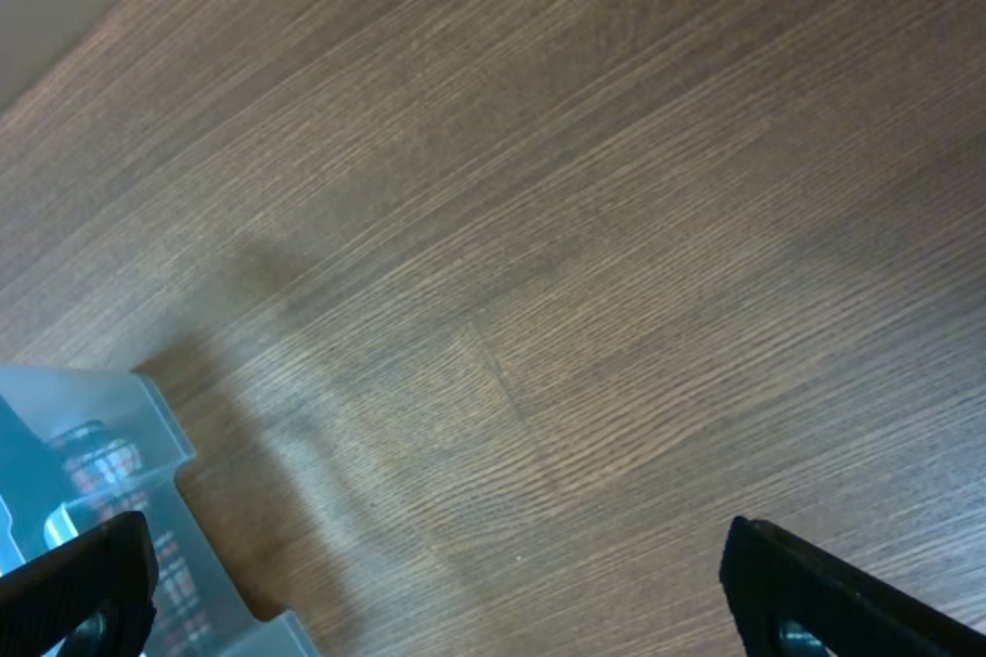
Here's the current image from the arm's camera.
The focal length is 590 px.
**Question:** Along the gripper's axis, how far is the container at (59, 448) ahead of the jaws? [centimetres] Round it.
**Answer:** 17

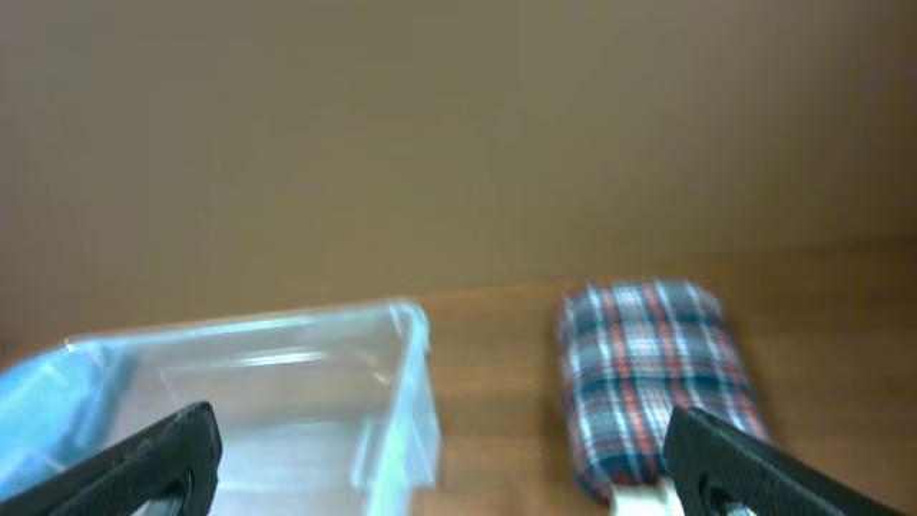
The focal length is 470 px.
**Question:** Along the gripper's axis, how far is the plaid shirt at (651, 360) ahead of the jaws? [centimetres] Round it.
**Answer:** 25

